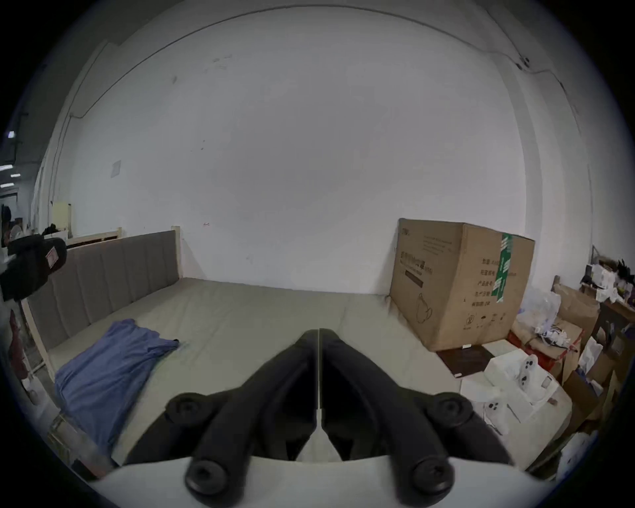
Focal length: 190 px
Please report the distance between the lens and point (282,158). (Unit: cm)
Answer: 104.1 centimetres
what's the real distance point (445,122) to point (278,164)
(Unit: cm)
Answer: 122.1 centimetres
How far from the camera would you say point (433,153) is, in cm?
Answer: 98.0 centimetres
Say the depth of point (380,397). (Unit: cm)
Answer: 5.1 centimetres
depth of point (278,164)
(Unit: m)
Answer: 1.050 metres
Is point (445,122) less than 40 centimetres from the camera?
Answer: nope
